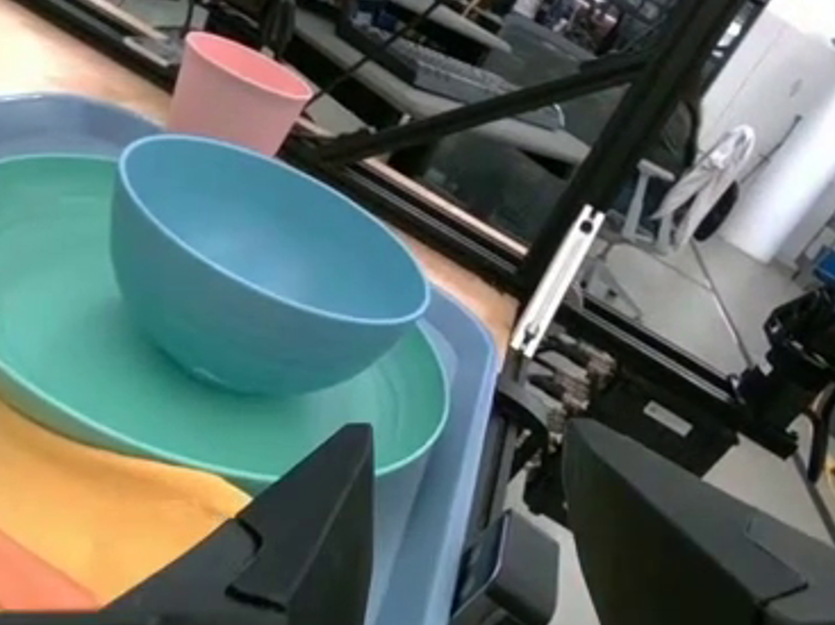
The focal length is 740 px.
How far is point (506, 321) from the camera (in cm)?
62.2
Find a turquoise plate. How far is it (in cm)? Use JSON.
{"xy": [94, 392], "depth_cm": 29.8}
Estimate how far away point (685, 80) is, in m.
0.589
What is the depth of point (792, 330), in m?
0.651
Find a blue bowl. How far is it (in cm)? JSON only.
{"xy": [267, 262], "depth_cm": 39.1}
